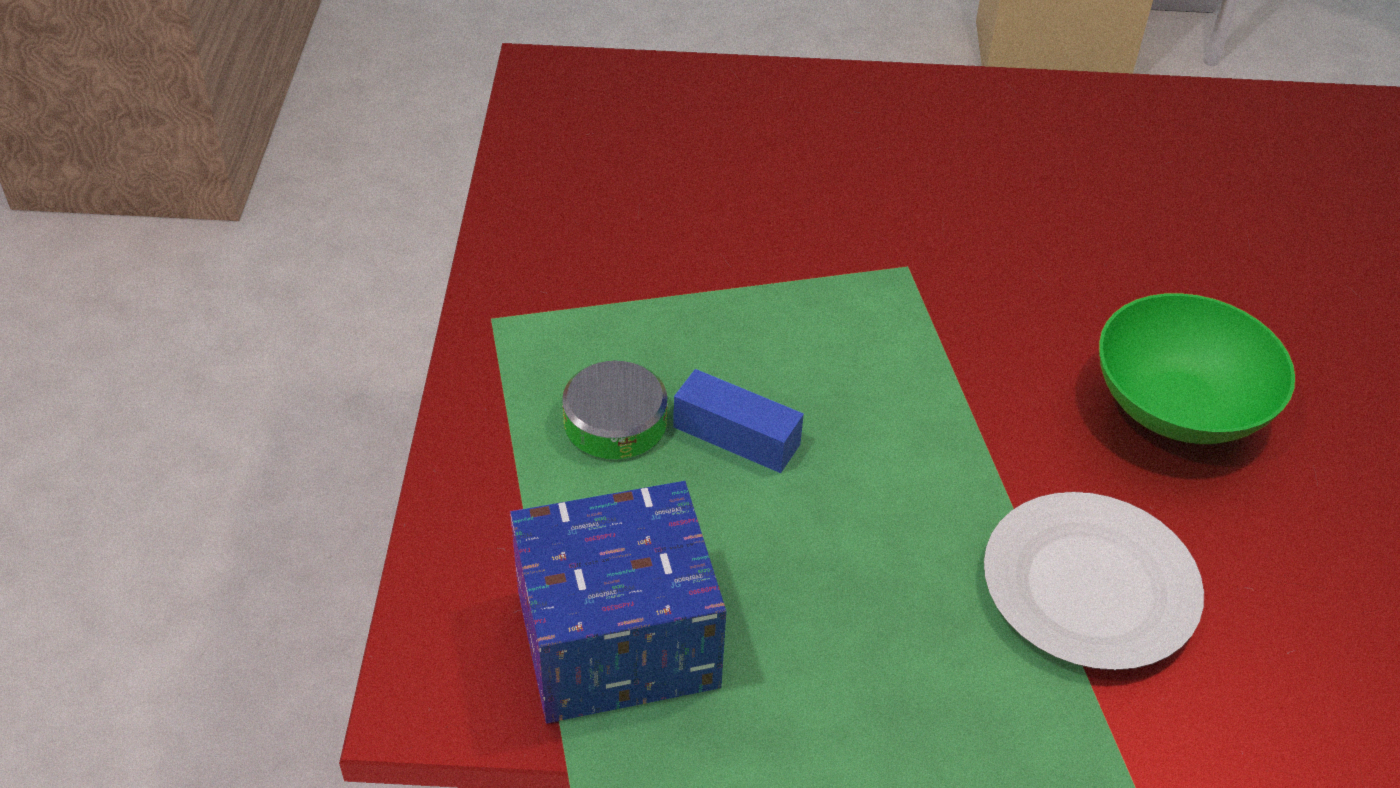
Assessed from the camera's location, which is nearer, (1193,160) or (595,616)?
(595,616)

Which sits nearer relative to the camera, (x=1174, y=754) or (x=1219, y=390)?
(x=1174, y=754)

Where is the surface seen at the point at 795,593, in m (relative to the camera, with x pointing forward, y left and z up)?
(1.184, -0.072, -0.150)

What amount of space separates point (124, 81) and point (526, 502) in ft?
4.756

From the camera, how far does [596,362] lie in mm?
1342

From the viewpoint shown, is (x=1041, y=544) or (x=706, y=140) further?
(x=706, y=140)

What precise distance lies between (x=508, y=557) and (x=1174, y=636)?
1.635ft

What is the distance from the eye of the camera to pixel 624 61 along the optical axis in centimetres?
164.0

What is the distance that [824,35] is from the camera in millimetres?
2961

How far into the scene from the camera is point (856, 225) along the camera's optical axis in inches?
57.98

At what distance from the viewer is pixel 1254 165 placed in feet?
5.083

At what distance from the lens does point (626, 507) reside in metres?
1.112

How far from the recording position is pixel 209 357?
235.2 centimetres

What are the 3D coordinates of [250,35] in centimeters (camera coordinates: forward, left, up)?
(256.5, 73.3, 58.5)

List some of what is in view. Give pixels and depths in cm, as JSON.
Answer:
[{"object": "bowl", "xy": [1195, 368], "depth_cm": 135.0}, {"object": "block", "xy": [738, 420], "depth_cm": 125.0}]

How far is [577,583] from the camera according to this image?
106.6cm

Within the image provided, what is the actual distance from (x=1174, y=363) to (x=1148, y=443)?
0.096 m

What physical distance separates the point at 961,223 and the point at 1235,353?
28.2cm
